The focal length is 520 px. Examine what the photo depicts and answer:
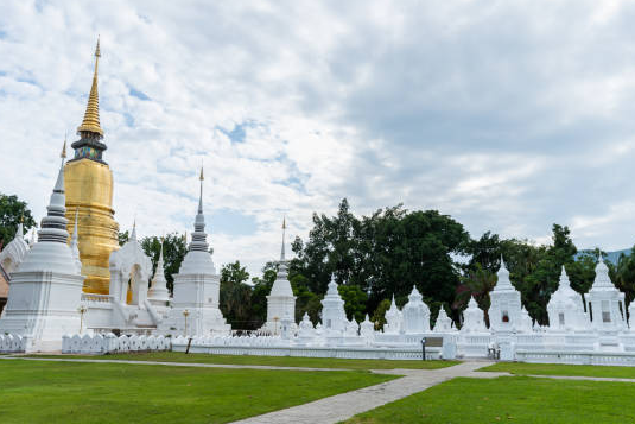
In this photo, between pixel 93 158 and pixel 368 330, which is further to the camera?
pixel 93 158

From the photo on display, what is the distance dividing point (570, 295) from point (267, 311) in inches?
1043

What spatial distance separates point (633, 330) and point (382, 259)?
3456 centimetres

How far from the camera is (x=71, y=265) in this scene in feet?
108

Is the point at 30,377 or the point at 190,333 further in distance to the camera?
the point at 190,333

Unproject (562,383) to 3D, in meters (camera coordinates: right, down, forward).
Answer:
(6.72, 4.69, 14.24)

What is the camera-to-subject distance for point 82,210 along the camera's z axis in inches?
1773

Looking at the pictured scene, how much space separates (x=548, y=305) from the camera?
3534 cm

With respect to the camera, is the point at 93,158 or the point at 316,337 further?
the point at 93,158

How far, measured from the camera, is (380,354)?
24.4 metres

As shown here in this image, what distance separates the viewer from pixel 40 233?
33.5 metres

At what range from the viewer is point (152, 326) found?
41.7 meters

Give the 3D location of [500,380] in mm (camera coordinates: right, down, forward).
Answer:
(5229, 4820, 14836)

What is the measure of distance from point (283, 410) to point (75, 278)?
27.1m

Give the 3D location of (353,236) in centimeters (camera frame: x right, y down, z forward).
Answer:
(486, 340, 7038)

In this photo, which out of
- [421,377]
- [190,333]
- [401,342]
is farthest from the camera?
[190,333]

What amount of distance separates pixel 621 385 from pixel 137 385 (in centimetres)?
1295

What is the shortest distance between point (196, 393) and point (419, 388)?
5.57m

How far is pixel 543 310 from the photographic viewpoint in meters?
50.5

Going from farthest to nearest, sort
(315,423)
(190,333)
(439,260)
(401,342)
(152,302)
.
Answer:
(439,260), (152,302), (190,333), (401,342), (315,423)

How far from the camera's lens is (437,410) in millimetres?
9891

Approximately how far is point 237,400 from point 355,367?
9.56 m

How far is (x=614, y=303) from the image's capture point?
32.5 m
